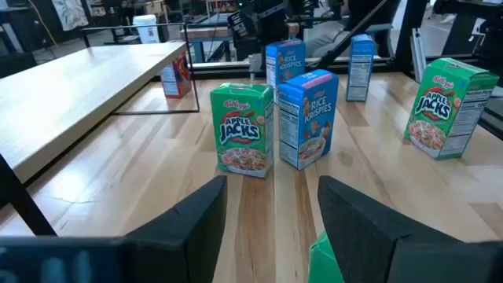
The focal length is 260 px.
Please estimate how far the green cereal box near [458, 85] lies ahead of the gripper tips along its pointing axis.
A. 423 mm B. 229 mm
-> B
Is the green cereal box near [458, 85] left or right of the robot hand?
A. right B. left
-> A
